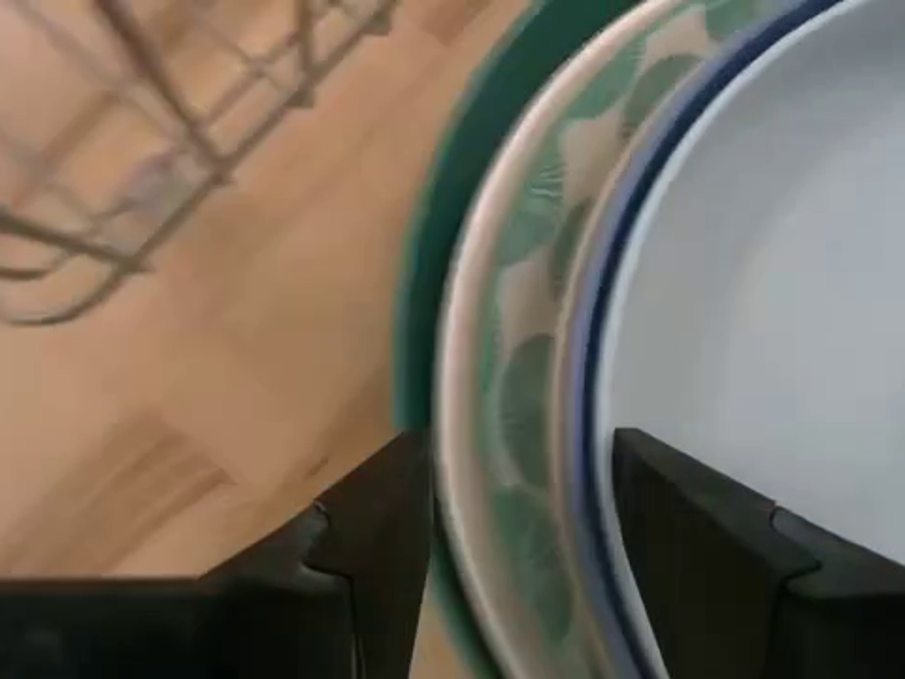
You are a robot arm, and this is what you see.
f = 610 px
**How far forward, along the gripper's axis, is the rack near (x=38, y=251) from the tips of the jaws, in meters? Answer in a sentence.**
Measured along the approach axis, the fingertips are short of the rack near (x=38, y=251) by 0.057 m.

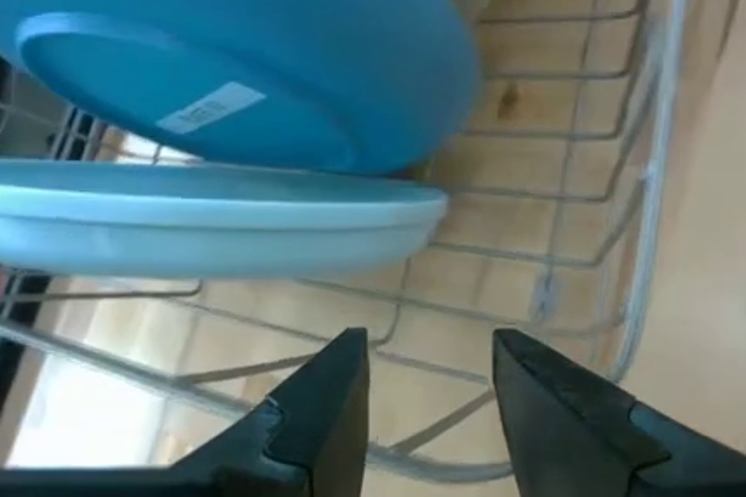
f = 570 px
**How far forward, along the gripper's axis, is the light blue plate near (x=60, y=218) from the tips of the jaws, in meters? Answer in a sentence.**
Measured along the approach axis, the fingertips are short of the light blue plate near (x=60, y=218) by 0.023 m.

